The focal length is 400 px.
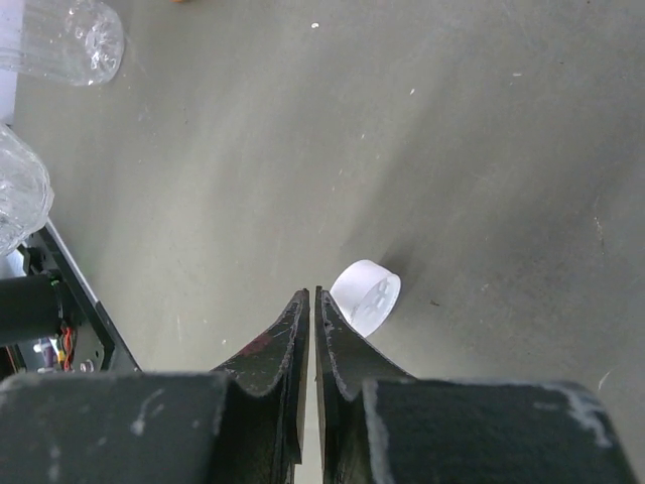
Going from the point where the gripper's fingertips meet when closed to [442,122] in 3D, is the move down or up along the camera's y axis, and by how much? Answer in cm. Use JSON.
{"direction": "up", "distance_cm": 6.7}

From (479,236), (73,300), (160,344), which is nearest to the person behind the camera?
(479,236)

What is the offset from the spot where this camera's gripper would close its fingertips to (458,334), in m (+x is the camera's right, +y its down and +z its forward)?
(0.057, 0.015, 0.005)

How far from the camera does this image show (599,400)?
127mm

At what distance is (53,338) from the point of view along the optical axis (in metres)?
0.38

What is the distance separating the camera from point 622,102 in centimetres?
11.7

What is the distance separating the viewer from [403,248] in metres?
0.17

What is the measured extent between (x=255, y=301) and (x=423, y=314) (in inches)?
4.04

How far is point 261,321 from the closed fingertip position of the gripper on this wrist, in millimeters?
85

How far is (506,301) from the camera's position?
142 mm

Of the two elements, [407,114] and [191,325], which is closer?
[407,114]

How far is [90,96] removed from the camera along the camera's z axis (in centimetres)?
34.0

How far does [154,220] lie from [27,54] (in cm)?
13.6

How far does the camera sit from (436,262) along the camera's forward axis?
157mm

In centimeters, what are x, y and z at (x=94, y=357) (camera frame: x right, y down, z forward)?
(-20.4, 10.0, 35.1)

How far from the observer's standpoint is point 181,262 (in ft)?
0.89

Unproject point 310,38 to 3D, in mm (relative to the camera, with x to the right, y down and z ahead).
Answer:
(-5, -99, 187)

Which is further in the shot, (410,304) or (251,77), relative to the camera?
(251,77)

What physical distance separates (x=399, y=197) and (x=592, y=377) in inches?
3.64

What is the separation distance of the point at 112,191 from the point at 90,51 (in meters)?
0.10

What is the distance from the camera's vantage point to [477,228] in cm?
14.7

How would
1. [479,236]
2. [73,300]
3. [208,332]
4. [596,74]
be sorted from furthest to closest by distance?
1. [73,300]
2. [208,332]
3. [479,236]
4. [596,74]

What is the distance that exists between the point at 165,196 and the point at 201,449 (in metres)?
0.27

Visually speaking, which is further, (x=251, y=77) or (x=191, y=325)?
(x=191, y=325)

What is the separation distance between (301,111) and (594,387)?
164mm

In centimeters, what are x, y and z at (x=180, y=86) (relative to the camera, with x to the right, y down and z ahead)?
(-9.2, -10.4, 25.6)

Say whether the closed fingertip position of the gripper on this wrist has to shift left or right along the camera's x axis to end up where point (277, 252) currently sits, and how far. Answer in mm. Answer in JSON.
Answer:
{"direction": "left", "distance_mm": 20}
